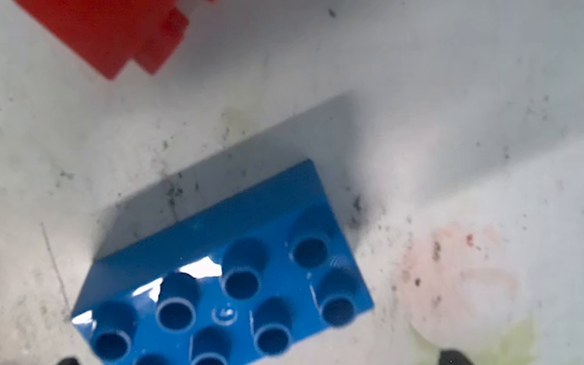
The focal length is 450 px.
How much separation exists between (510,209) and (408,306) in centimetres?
3.8

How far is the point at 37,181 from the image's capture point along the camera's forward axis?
0.108 meters

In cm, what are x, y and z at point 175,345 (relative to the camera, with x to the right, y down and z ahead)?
(-2.8, 3.5, 11.1)

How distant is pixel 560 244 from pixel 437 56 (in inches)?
2.60

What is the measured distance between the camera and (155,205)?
11.7cm

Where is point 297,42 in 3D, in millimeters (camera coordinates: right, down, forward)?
(1, -31, 104)

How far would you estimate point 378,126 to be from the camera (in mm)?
117

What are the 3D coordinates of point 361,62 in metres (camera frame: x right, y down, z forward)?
(0.016, -0.027, 0.109)

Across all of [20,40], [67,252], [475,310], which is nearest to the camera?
[20,40]

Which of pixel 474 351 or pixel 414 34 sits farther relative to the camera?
pixel 474 351

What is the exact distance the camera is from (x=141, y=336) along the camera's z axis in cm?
10.9

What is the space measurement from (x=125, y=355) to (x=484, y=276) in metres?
0.100

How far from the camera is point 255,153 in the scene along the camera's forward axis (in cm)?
11.5

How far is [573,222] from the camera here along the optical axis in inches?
5.40

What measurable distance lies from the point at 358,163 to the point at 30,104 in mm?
82

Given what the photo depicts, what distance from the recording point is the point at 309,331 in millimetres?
115

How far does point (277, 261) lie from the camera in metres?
0.107

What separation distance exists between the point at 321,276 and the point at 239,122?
0.128 ft

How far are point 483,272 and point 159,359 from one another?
9.2cm

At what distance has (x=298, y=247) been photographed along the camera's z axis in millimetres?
104

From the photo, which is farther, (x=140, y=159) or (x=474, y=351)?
(x=474, y=351)

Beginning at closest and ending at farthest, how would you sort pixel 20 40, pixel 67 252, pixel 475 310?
pixel 20 40 < pixel 67 252 < pixel 475 310

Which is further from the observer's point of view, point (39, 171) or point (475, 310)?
point (475, 310)
